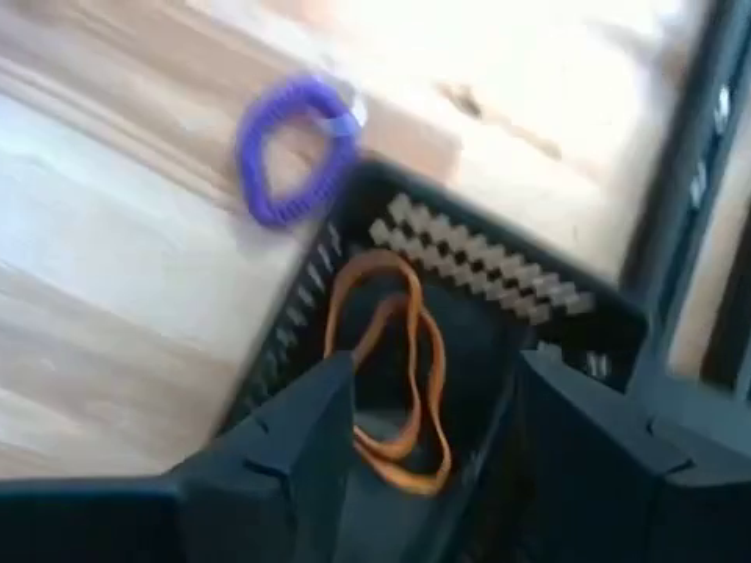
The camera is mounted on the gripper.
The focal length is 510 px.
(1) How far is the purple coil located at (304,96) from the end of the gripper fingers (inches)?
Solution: 5 inches.
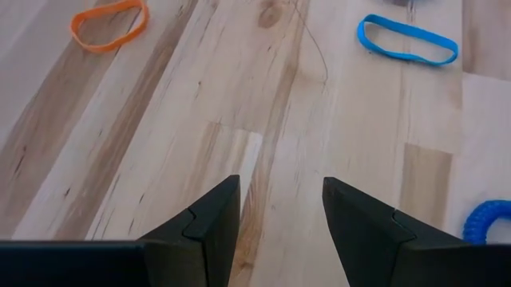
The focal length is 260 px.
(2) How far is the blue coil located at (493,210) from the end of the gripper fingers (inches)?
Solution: 5 inches.
